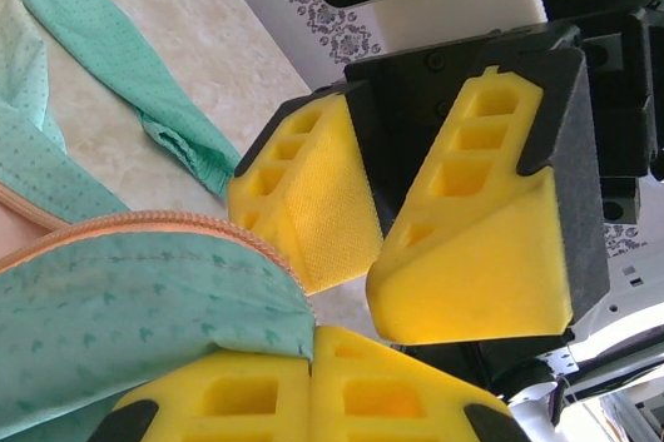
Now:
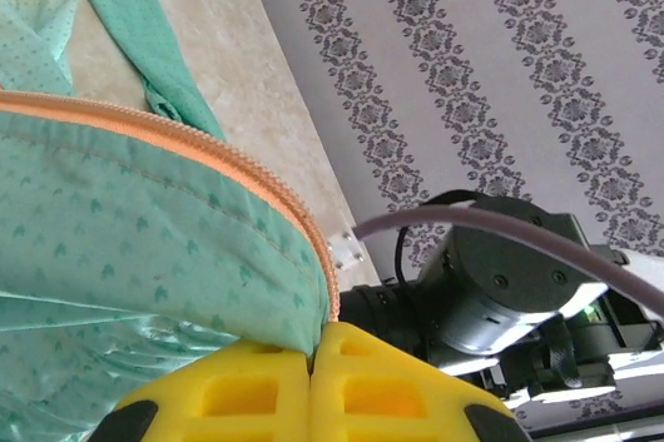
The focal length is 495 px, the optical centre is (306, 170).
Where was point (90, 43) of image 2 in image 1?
[72, 88]
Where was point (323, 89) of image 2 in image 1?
[319, 61]
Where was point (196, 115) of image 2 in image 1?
[200, 135]
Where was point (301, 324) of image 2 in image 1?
moved
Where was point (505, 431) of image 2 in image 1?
on the gripper
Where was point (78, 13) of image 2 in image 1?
[50, 62]
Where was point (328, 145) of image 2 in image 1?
hidden
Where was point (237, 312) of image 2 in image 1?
moved
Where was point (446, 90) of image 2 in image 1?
hidden
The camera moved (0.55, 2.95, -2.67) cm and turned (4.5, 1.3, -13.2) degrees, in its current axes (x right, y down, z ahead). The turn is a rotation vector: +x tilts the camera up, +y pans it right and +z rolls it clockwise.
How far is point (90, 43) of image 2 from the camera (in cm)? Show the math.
In image 1: (72, 88)
Lens distortion: small
Without the rotation = (72, 88) rotated by (-4.5, -1.3, 13.2) degrees = (82, 74)
Shift in y = 74 - 43 = 31 px
Pixels from centre = 74 - 170 = -96 px
Depth = (focal length * move down - pixels from centre * move ahead) / shift = (495 * 2.95 - (-96) * (-2.67)) / 31 = (1460.25 - 256.32) / 31 = 1203.93 / 31 = 38.8 cm
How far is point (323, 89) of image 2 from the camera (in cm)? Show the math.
In image 1: (319, 61)
Lens distortion: small
Without the rotation = (319, 61) rotated by (-4.5, -1.3, 13.2) degrees = (328, 105)
Shift in y = 105 - 89 = 16 px
Pixels from centre = 105 - 170 = -65 px
Depth = (focal length * move down - pixels from centre * move ahead) / shift = (495 * 2.95 - (-65) * (-2.67)) / 16 = (1460.25 - 173.55) / 16 = 1286.7 / 16 = 80.4 cm
